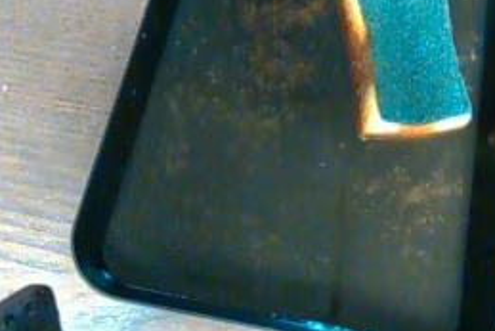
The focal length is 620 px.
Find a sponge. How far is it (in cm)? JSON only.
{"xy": [411, 98], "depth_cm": 30.5}
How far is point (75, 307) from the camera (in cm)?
27.9
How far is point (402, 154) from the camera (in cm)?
32.5
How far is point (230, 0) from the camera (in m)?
0.339
